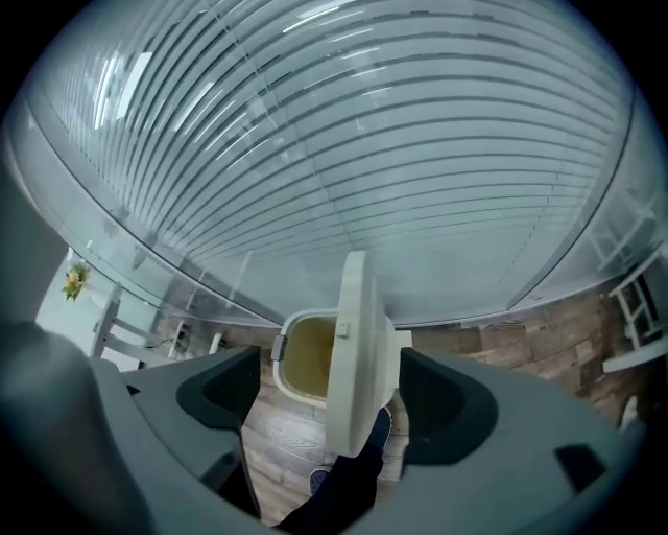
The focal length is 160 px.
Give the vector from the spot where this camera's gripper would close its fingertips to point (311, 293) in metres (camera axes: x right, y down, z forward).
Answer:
(-0.060, 0.019, 0.326)

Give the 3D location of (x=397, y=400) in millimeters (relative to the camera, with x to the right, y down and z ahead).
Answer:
(206, 446, 416)

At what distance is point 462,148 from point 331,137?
14.4cm

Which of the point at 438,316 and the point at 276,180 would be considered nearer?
the point at 276,180

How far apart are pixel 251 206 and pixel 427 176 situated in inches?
9.82

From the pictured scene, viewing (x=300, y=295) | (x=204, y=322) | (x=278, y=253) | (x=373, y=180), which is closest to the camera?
(x=373, y=180)

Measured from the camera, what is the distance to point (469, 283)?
0.314 metres

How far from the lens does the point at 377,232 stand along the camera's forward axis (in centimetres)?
24.1

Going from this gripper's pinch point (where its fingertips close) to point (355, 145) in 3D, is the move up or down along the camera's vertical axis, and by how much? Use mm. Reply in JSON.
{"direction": "up", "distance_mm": 182}

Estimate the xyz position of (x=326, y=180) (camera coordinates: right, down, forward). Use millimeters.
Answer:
(-12, -108, 181)

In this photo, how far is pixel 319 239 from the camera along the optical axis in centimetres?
26.8

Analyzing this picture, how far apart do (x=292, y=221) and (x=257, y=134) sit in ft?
0.428

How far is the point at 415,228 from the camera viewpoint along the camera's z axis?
0.730 feet

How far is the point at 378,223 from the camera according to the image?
22.6 centimetres

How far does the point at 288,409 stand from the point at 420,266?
740 millimetres

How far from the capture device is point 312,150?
0.499 feet

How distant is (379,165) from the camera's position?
15.7cm

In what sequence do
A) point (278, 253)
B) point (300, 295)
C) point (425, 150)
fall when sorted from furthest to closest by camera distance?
point (300, 295) > point (278, 253) > point (425, 150)

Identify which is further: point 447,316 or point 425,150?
point 447,316

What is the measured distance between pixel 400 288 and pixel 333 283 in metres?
0.165

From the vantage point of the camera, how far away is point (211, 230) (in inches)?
10.48

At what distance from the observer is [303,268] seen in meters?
0.342

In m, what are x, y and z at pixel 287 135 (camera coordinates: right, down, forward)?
(-0.052, -0.143, 0.138)

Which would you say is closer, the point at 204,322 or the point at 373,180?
the point at 373,180

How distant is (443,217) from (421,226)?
3.4 centimetres

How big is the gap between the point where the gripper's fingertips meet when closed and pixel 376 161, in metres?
0.185

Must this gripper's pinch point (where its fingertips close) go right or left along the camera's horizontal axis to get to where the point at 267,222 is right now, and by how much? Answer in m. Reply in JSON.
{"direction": "left", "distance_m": 0.106}
